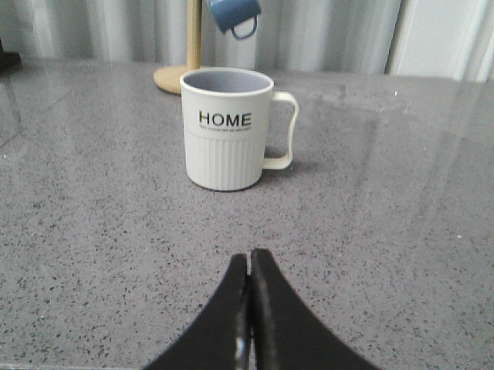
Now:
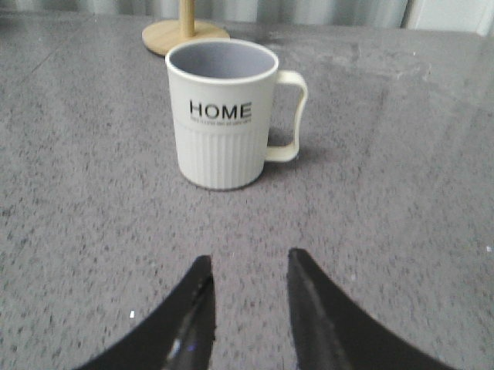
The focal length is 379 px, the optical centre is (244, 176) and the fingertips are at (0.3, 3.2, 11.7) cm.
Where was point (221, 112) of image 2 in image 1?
[225, 120]
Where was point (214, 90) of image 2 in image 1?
[220, 101]
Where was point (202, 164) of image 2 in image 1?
[208, 166]
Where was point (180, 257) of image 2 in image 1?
[189, 238]
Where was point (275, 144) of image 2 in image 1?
[271, 157]
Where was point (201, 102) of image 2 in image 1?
[208, 111]
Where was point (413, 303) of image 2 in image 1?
[392, 274]
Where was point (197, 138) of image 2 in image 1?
[204, 143]
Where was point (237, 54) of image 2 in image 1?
[238, 78]
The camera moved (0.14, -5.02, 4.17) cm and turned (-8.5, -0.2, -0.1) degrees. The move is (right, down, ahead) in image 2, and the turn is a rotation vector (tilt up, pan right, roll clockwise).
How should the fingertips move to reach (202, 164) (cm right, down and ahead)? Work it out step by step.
Same point in image 1: (208, 166)
Lens distortion: small
Without the rotation = (208, 166) rotated by (8.5, 0.2, 0.1) degrees = (209, 109)
Disparity in y = 109 - 164 = -55 px
Pixels from centre = 109 - 176 = -67 px
Depth = (focal length · move down - pixels from centre · move ahead) / disparity = (379 · (-5.02) - (-67) · 4.17) / (-55) = (-1902.58 - (-279.39)) / (-55) = -1623.19 / (-55) = 29.5 cm
Right of the camera = (x - centre x) · depth / focal length = (202 - 244) · 29.5 / 379 = -3.3 cm
Down from the camera = (y - centre y) · depth / focal length = (164 - 176) · 29.5 / 379 = -0.9 cm
From the fingertips = (right, down, depth) - fingertips = (-3.3, -0.9, 29.5) - (0.3, 3.2, 11.7) = (-3.6, -4.1, 17.8) cm
Between the fingers? no
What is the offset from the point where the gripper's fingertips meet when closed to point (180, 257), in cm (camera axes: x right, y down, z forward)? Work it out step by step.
Same point in image 1: (189, 238)
Lens distortion: small
Without the rotation = (189, 238) rotated by (8.5, 0.2, 0.1) degrees = (191, 181)
Disparity in y = 181 - 257 = -76 px
Pixels from centre = 181 - 176 = 5 px
Depth = (focal length · move down - pixels from centre · move ahead) / disparity = (379 · (-5.02) - 5 · 4.17) / (-76) = (-1902.58 - 20.85) / (-76) = -1923.43 / (-76) = 25.3 cm
Right of the camera = (x - centre x) · depth / focal length = (180 - 244) · 25.3 / 379 = -4.3 cm
Down from the camera = (y - centre y) · depth / focal length = (257 - 176) · 25.3 / 379 = 5.4 cm
From the fingertips = (right, down, depth) - fingertips = (-4.3, 5.4, 25.3) - (0.3, 3.2, 11.7) = (-4.6, 2.2, 13.6) cm
Between the fingers? no
